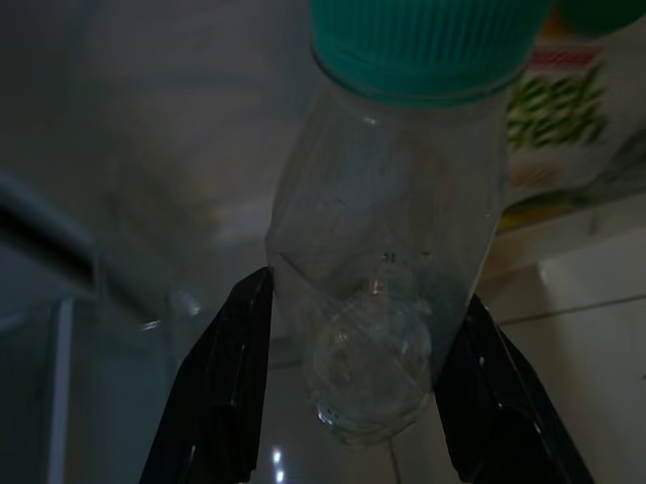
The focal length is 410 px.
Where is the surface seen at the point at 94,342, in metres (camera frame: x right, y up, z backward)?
(-0.169, -0.077, -0.304)

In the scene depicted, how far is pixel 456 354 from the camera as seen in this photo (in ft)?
0.27

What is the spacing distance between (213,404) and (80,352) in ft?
0.91

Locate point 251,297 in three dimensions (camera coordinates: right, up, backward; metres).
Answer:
(-0.016, -0.013, -0.092)

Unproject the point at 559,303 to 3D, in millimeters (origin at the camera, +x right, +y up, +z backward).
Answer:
(324, -89, -563)

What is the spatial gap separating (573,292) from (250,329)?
0.61 metres

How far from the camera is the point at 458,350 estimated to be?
3.22 inches

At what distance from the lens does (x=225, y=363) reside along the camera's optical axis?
0.243ft

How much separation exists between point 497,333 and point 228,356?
5.1cm

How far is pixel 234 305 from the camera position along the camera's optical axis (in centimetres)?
8.9

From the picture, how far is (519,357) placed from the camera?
7.6 cm

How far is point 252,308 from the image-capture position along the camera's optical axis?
3.47 inches

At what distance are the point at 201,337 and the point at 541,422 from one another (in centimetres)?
6.1

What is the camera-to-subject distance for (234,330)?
0.08 m

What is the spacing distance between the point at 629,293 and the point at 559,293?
91mm

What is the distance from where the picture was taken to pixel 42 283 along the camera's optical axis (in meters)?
0.26

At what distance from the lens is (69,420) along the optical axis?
10.55 inches
